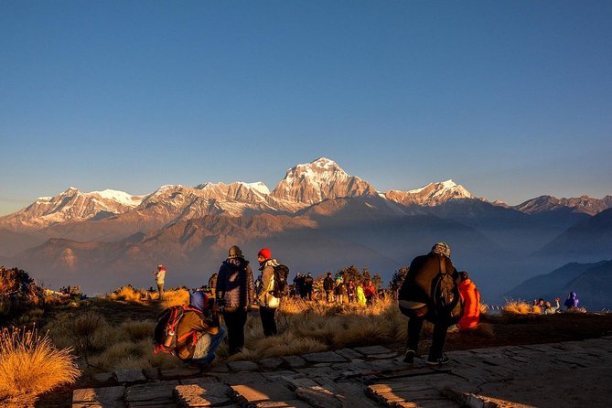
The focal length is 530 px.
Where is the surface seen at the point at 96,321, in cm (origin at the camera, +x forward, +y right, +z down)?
(1487, -592, 332)

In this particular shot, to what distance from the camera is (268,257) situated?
10977mm

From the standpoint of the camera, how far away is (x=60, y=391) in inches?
300

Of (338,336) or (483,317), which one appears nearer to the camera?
(338,336)

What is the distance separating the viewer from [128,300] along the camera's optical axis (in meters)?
24.9

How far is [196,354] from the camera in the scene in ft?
28.1

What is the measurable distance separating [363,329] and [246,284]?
8.84 ft

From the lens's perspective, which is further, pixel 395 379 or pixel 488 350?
pixel 488 350

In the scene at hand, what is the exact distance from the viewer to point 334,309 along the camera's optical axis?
15.5 meters

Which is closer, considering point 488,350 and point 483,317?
point 488,350

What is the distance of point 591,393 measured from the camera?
5.62 meters

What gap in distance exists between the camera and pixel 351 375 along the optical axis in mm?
7059

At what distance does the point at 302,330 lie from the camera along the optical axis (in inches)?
445

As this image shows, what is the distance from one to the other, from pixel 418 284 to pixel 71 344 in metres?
9.20

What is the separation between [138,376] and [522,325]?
966cm

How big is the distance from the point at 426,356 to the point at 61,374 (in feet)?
18.9

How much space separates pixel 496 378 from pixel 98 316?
12.5 meters

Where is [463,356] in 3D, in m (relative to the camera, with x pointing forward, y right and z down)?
(8.58, 2.57, 2.48)

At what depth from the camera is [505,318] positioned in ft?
47.4

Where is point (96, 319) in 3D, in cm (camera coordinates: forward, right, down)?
(1496, -596, 329)

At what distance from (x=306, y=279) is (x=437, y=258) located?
18933mm

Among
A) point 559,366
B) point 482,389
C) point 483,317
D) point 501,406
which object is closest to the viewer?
point 501,406

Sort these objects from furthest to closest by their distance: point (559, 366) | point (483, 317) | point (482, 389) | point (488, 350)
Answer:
point (483, 317), point (488, 350), point (559, 366), point (482, 389)
